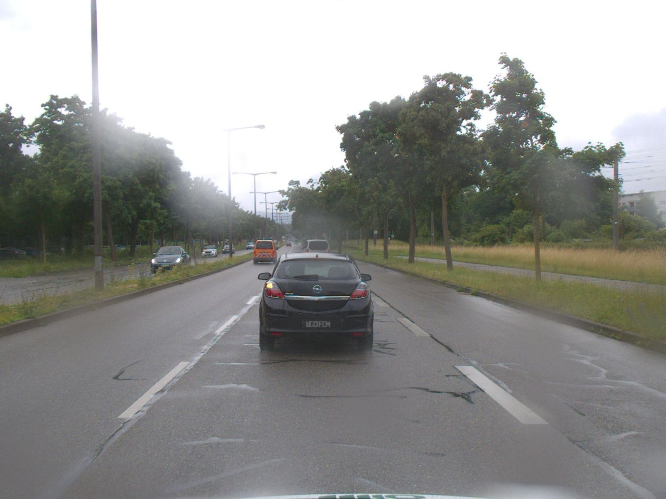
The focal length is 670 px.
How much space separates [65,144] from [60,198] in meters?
11.9

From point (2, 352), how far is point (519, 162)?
16.3 metres

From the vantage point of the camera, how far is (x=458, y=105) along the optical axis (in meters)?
30.5

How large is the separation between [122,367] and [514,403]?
194 inches

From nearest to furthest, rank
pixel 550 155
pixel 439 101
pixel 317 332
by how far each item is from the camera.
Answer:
pixel 317 332 < pixel 550 155 < pixel 439 101

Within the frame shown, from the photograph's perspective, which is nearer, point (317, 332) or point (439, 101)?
point (317, 332)

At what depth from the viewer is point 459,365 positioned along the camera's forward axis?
901cm

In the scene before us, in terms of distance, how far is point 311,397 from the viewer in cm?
878

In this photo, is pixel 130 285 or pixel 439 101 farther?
pixel 439 101

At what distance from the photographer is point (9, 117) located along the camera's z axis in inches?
2389

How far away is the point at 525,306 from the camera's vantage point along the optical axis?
17260mm

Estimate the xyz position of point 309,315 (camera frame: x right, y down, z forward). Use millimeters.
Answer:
(-303, 837, 8878)

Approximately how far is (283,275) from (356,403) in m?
1.87

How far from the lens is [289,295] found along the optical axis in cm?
896

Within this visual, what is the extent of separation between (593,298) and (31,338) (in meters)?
11.1

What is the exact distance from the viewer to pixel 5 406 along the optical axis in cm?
659

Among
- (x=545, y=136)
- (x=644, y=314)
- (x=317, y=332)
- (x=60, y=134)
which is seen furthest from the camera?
(x=60, y=134)

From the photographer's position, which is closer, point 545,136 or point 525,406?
point 525,406

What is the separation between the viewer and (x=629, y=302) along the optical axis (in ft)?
43.0

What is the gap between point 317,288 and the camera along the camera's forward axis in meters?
8.89

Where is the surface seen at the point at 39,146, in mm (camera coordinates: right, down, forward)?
(-28431, -9533, 65223)

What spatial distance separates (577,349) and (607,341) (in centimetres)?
133

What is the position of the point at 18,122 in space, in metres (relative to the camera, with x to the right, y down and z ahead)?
(-28.51, -10.96, 61.07)
